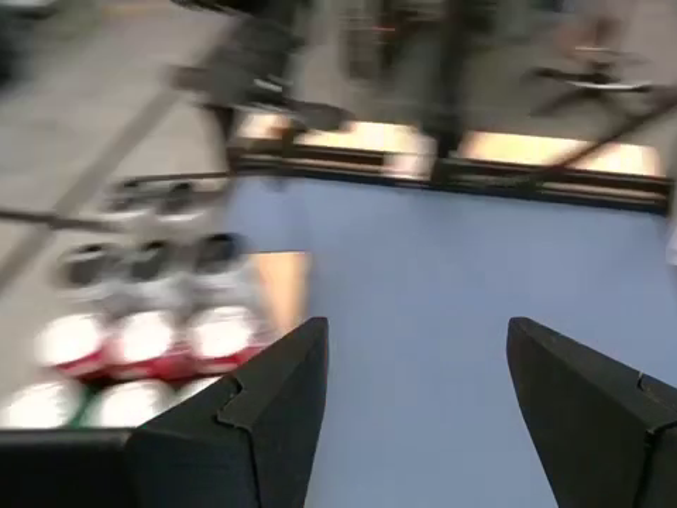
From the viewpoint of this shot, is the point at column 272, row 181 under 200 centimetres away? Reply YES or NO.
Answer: YES
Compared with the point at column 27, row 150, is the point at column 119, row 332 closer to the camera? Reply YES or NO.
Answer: YES
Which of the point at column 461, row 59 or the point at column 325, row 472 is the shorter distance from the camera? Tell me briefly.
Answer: Pretty sure it's the point at column 325, row 472.
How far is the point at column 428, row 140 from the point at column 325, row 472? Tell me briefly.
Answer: ~50.6 centimetres
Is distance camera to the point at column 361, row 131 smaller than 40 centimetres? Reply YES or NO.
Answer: NO
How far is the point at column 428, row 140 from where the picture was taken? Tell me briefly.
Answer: The point at column 428, row 140 sits about 72.8 centimetres away.
